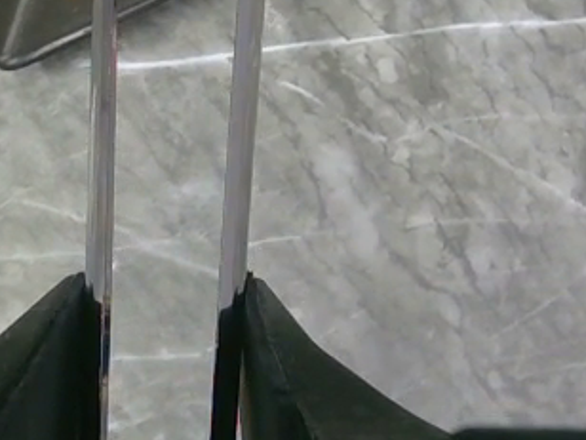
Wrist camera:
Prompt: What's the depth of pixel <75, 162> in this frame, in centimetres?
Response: 28.7 cm

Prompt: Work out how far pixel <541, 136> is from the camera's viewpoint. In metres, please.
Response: 0.293 m

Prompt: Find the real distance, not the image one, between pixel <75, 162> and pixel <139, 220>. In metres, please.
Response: 0.034 m

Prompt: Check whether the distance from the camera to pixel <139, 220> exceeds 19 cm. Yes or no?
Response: yes

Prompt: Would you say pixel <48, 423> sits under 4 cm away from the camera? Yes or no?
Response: no

